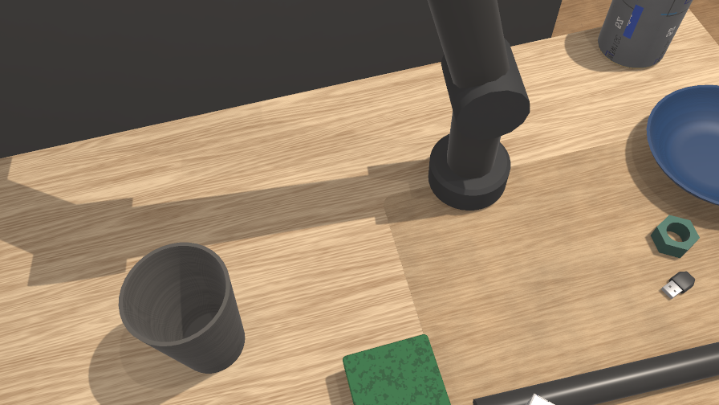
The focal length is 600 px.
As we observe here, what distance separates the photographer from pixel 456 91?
18.58 inches

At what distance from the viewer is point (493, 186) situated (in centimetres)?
56.1

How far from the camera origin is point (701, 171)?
59.3cm

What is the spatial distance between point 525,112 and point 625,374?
221 mm

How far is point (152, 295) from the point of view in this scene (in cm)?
47.5

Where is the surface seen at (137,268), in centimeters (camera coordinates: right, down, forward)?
(-16.6, 5.0, 44.9)

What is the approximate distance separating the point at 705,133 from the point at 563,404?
337 mm

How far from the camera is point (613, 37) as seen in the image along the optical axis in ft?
2.149

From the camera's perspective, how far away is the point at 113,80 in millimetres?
944

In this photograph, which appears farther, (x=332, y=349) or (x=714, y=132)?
(x=714, y=132)

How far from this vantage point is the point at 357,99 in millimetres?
670

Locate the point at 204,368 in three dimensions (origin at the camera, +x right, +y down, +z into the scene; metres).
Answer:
(-0.128, 0.136, 0.493)

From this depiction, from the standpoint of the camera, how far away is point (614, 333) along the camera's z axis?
516 mm

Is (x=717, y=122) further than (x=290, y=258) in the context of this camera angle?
Yes

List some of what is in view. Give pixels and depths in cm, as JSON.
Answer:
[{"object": "nut", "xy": [678, 228], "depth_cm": 55.7}, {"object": "plug", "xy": [678, 284], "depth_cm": 52.9}, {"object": "cup", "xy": [184, 306], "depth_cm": 51.5}]

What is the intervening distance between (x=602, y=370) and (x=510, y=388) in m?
0.074

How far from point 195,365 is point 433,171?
27.4 centimetres

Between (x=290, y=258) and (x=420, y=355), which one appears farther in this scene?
(x=290, y=258)
